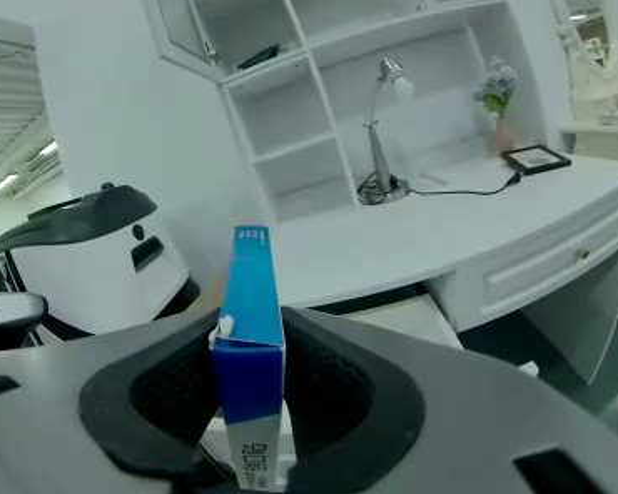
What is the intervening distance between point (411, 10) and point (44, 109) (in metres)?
3.955

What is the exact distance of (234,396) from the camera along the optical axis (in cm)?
9.3

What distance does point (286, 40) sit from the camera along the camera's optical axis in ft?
2.320

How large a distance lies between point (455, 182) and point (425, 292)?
0.367 m

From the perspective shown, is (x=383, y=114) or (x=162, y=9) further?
(x=383, y=114)

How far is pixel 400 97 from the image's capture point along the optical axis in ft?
1.924

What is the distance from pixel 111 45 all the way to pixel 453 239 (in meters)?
1.514

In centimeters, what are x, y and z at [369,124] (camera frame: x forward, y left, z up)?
(73.7, -20.5, 37.5)

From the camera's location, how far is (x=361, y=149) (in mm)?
896

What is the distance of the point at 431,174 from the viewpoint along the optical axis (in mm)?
876

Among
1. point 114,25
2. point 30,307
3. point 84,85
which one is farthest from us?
point 84,85

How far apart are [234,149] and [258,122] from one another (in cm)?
15.0

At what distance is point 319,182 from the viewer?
3.109ft

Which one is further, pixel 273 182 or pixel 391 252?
pixel 273 182

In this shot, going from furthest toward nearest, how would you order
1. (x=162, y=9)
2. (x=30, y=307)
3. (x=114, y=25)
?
(x=114, y=25) → (x=162, y=9) → (x=30, y=307)

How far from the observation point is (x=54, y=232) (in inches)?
17.38

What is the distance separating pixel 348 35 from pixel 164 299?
95.9 centimetres

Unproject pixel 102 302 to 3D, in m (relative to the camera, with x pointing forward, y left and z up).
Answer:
(0.529, 0.517, -0.175)

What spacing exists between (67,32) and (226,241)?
1.484 metres

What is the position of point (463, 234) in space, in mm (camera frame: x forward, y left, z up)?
(482, -304, 14)

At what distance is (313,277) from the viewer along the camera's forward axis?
51.3 cm

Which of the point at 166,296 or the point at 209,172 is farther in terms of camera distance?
the point at 209,172

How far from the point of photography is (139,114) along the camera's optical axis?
0.846 meters
